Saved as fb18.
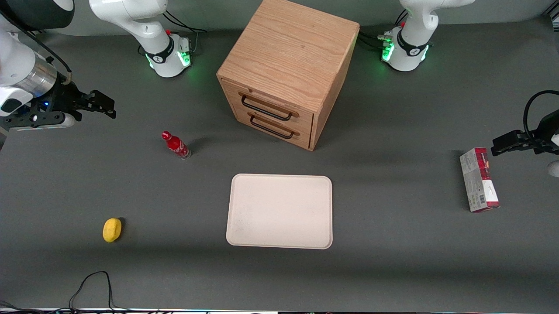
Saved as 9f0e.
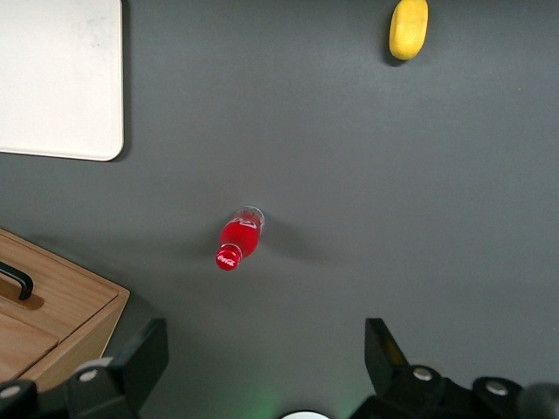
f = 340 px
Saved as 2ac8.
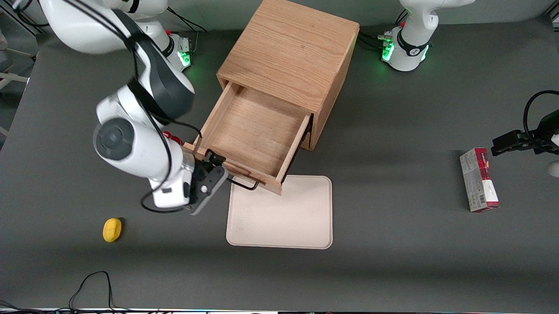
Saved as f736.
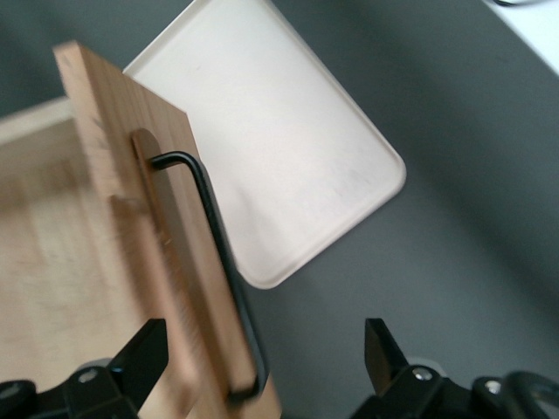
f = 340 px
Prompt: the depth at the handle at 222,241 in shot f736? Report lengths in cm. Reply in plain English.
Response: Depth: 21.0 cm.

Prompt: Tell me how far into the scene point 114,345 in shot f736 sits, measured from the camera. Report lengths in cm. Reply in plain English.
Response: Looks like 27.1 cm.

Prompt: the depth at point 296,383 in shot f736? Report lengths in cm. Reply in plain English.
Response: Around 48.5 cm.

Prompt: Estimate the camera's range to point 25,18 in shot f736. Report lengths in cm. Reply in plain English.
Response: Around 50.5 cm.

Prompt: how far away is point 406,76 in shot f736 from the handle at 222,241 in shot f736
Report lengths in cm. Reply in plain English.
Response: Roughly 36.0 cm in a straight line.

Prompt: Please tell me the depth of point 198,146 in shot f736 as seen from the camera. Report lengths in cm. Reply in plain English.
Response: It's roughly 47.9 cm from the lens.

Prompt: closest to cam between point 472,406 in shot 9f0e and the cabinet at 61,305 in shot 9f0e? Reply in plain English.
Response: Point 472,406 in shot 9f0e, it seems.

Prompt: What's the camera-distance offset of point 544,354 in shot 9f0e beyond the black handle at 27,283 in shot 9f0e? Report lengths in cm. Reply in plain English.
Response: Approximately 14.9 cm.

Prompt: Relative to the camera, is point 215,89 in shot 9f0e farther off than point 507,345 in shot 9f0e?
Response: nope

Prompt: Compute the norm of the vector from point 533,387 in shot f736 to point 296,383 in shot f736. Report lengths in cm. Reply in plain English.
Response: The distance is about 44.9 cm.

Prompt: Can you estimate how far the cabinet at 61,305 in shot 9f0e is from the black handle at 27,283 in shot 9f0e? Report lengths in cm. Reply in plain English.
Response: That's roughly 5.8 cm.

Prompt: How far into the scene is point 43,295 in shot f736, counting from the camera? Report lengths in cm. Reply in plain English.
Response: About 28.5 cm.

